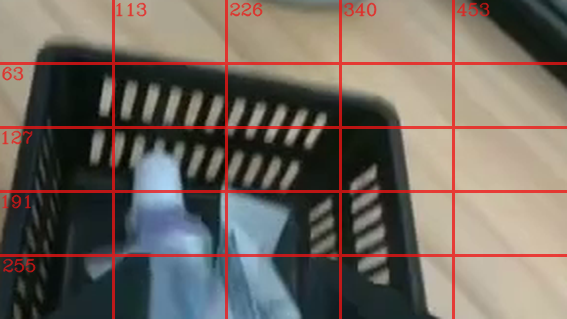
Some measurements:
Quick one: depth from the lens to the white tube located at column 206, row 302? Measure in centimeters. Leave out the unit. 18.5
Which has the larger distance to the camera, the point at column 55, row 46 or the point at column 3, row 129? point at column 3, row 129
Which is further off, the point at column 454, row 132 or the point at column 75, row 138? point at column 454, row 132
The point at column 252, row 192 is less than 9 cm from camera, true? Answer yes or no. no
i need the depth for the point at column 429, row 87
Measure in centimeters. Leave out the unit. 30.1
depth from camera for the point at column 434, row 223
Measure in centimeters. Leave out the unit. 26.2
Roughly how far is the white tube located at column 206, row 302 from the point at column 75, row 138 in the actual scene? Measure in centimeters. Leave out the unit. 6.7
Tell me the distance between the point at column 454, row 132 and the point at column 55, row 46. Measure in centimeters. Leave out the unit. 18.2
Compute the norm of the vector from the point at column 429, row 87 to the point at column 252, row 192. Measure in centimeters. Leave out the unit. 11.5
